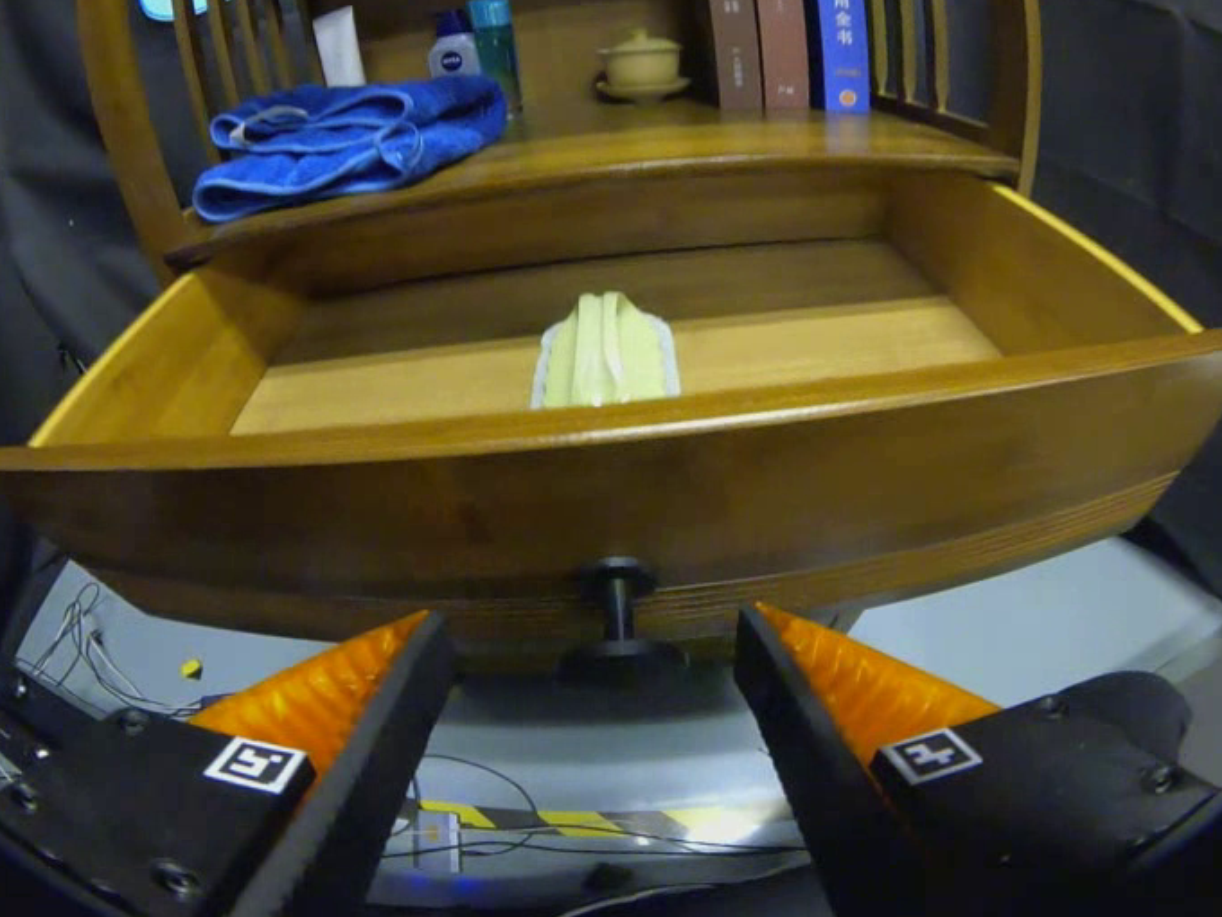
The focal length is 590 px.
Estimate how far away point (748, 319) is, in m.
0.354
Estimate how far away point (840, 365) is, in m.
0.309
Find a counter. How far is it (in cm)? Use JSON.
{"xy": [689, 146], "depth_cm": 30.5}
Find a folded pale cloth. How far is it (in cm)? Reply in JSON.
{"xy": [606, 351], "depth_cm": 27.8}
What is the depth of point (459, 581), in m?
0.153
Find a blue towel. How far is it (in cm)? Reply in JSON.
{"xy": [342, 144], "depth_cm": 29.5}
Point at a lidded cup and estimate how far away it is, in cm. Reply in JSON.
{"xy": [640, 63], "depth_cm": 44.3}
